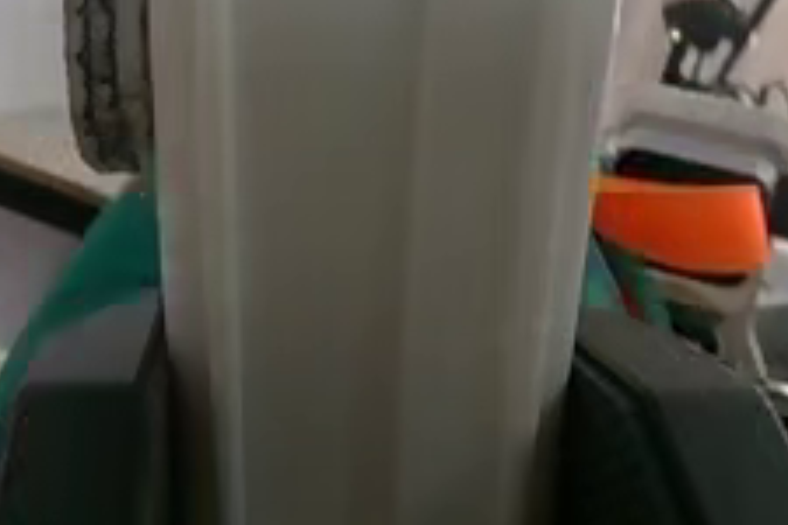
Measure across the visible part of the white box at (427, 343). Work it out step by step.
Real size ~ 2.4 cm
Opposite edges: (167, 321), (568, 355)
Size in pixels = sqrt((568 - 167)**2 + (355 - 321)**2) = 402 px
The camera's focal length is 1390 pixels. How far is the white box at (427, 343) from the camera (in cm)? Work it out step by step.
Distance from the camera = focal length * real size / size in pixels = 1390 * 2.4 / 402 = 8.3 cm
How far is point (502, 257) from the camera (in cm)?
8.0
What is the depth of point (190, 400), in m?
0.086
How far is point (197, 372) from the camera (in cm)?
8.5
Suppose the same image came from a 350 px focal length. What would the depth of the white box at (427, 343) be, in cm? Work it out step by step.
Distance from the camera = focal length * real size / size in pixels = 350 * 2.4 / 402 = 2.1 cm
